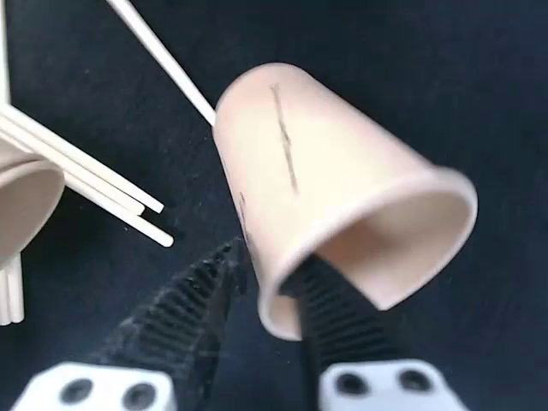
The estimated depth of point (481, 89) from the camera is 0.210 meters.
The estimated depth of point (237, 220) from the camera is 0.200 meters.
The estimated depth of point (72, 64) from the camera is 0.177 meters.
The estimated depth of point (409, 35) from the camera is 0.200 meters.
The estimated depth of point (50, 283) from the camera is 0.190 meters.
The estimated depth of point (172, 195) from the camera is 0.193 meters.
